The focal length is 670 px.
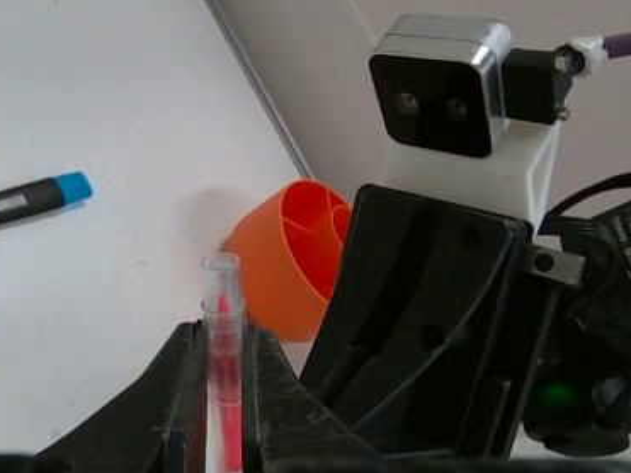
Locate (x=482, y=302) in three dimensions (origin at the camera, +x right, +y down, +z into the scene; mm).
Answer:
(52, 21, 213)

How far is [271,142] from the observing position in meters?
0.836

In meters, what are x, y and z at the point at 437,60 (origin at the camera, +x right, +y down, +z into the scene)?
(0.037, -0.054, 0.212)

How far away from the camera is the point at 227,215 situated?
0.701 metres

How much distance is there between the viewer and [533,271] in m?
0.216

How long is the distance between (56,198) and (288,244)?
19.8 cm

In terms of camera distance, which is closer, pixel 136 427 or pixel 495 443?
pixel 136 427

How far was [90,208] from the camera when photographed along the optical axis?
0.561m

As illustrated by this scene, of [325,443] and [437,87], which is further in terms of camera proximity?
[437,87]

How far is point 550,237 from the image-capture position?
0.912 feet

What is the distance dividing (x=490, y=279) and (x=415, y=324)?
26 millimetres

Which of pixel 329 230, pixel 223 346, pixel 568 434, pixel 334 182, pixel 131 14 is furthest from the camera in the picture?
pixel 334 182

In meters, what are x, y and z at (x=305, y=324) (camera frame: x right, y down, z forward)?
(-0.010, 0.081, 0.616)

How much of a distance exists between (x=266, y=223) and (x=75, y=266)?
0.176 meters

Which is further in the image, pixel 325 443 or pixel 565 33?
pixel 565 33

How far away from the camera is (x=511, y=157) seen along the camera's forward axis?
22.8cm

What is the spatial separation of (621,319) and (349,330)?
119 millimetres

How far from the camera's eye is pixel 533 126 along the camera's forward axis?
0.228 metres

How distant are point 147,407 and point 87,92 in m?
0.588

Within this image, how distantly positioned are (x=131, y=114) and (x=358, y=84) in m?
0.327

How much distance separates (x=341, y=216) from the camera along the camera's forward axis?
643 millimetres

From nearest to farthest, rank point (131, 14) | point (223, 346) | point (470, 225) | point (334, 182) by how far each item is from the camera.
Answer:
point (223, 346), point (470, 225), point (131, 14), point (334, 182)

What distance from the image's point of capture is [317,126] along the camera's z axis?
91.1 centimetres
